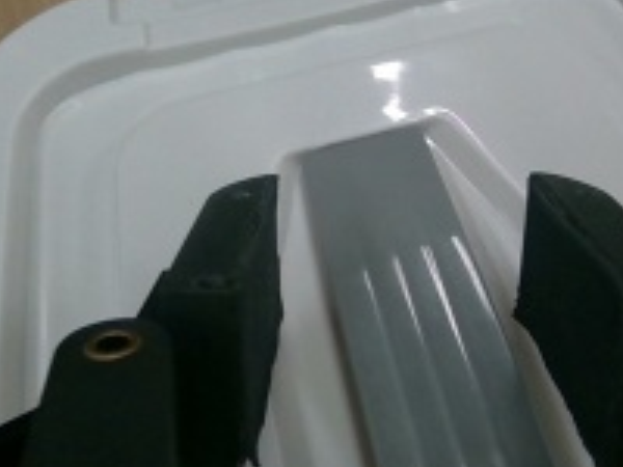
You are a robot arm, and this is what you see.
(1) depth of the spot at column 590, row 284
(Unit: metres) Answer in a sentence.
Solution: The camera sees the spot at column 590, row 284 at a depth of 0.080 m.
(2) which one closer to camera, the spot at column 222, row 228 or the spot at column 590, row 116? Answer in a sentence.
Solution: Of the spot at column 222, row 228 and the spot at column 590, row 116, the camera is closer to the spot at column 222, row 228.
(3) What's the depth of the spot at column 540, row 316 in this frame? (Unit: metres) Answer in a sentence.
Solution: The spot at column 540, row 316 is at a depth of 0.097 m.
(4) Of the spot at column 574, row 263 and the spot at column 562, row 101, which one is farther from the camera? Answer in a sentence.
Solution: Between the spot at column 562, row 101 and the spot at column 574, row 263, the greater distance from the camera belongs to the spot at column 562, row 101.
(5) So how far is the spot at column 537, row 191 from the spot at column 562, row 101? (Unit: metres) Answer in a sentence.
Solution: From the spot at column 537, row 191 to the spot at column 562, row 101 it is 0.095 m.
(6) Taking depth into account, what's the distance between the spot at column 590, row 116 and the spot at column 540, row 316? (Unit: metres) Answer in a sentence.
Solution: Taking depth into account, the spot at column 590, row 116 and the spot at column 540, row 316 are 0.099 m apart.
